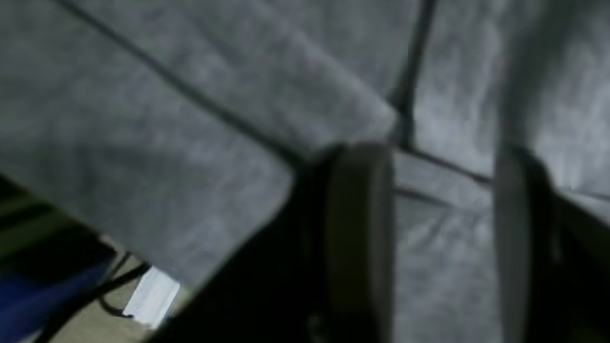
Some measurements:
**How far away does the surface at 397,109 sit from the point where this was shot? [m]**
Approximately 0.179 m

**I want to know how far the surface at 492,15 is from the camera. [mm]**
Approximately 168 mm

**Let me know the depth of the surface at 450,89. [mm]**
Approximately 173 mm

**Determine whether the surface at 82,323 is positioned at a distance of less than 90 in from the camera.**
Yes

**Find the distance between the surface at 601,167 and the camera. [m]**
Approximately 0.165 m

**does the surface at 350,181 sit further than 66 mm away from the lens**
Yes

